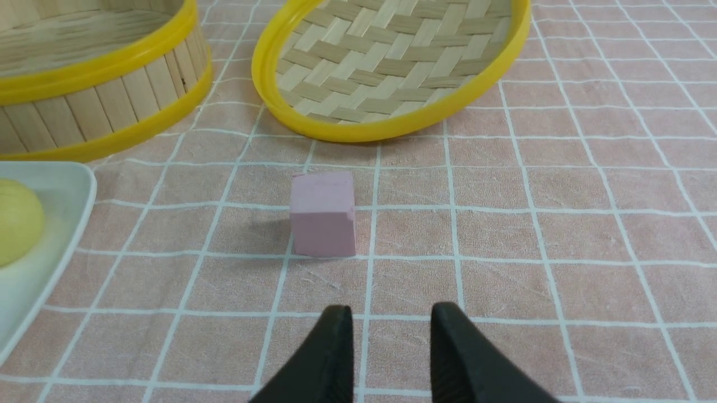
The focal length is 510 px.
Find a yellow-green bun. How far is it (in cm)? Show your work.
Pixel: (17, 226)
Edge pixels: (22, 184), (22, 256)
Size in the image = 256 - 184 = 72 px
True size ≈ 4.0 cm
Distance = focal length × true size / size in the image = 510 × 4.0 / 72 = 28.3 cm
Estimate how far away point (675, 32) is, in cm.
48.9
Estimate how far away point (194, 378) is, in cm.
24.0
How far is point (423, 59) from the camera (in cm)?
40.9
